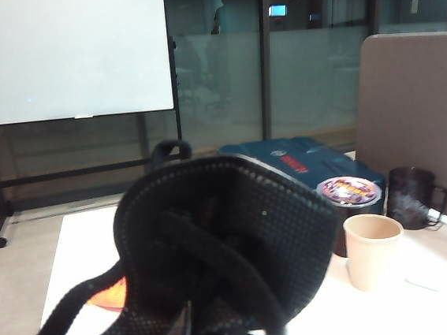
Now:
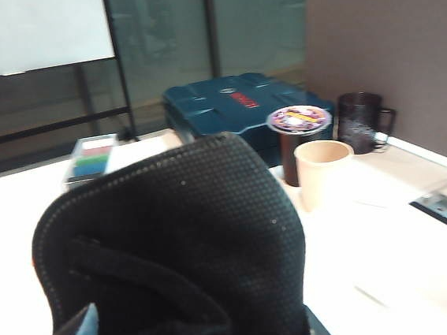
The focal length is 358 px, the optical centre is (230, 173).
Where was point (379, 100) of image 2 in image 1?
[432, 177]
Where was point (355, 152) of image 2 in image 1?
[407, 228]
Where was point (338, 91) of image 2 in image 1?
[389, 164]
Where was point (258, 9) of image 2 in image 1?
[311, 71]
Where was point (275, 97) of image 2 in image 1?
[325, 164]
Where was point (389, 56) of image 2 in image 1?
[443, 136]
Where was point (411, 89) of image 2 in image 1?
out of view
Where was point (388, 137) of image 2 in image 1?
[441, 215]
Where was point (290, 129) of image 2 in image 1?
[339, 200]
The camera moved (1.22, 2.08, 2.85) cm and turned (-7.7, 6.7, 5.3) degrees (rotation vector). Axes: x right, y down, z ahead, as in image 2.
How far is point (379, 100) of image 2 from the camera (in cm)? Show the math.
In image 1: (432, 177)
Lens distortion: small
Corrected for the turn = (432, 177) rotated by (7.7, -6.7, -5.3) degrees = (379, 114)
Disparity in y = 114 − 100 = 14 px
Pixels from centre = 114 − 173 = -59 px
Depth = (focal length × move down − pixels from centre × move ahead) ÷ disparity = (358 × 2.08 − (-59) × 2.85) ÷ 14 = (744.64 − (-168.15)) ÷ 14 = 912.79 ÷ 14 = 65.2 cm
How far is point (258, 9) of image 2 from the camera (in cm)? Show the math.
In image 1: (311, 71)
Lens distortion: small
Corrected for the turn = (311, 71) rotated by (7.7, -6.7, -5.3) degrees = (259, 14)
Disparity in y = 14 − 9 = 5 px, too small to triangulate
Depth by eye ≈ 272.9 cm
